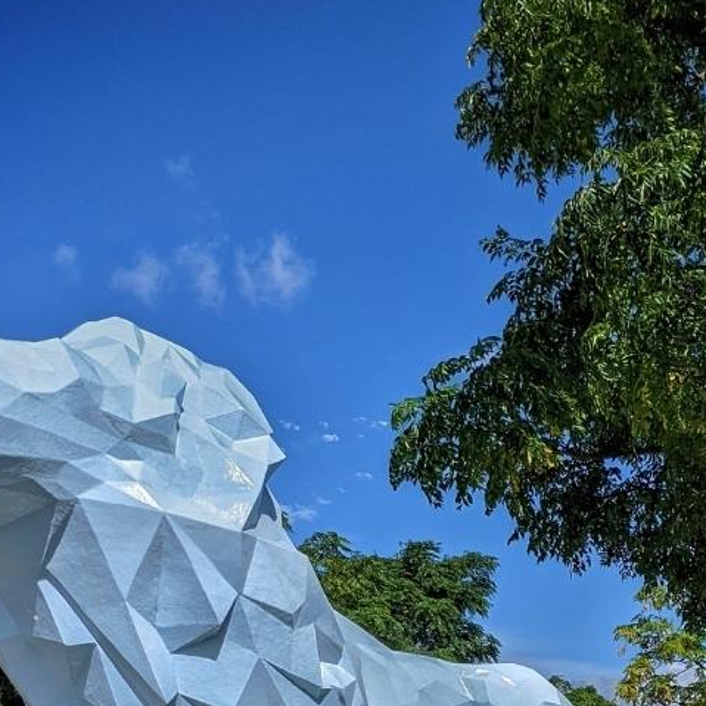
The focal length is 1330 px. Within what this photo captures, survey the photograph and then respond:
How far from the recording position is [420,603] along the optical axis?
24.8 metres

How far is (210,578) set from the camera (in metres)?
9.63

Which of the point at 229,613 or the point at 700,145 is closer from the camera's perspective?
the point at 700,145

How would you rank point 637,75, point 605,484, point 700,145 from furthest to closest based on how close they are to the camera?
point 605,484 > point 637,75 > point 700,145

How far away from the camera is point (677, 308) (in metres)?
5.79

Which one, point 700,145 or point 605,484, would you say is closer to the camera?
point 700,145

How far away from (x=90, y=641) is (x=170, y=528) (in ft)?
3.15

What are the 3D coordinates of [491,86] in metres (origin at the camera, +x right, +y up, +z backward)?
(0.79, 1.48, -7.69)

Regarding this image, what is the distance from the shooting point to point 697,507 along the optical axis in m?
8.14

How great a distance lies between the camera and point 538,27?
266 inches

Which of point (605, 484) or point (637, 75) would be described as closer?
point (637, 75)

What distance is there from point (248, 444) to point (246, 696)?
1989mm

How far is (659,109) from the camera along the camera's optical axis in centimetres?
704

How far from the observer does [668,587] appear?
954 centimetres

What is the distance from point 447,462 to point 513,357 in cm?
81

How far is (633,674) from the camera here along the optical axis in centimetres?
2467

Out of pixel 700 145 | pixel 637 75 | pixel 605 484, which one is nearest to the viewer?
pixel 700 145

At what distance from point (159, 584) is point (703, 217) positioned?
5308 millimetres

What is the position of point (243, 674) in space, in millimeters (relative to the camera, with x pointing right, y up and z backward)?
(-801, -2341, -9655)

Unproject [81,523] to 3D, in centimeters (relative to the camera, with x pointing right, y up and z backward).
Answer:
(-187, -120, -941)

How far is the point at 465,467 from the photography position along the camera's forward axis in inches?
297

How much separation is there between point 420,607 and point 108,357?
15.8m

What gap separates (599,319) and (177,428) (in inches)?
187
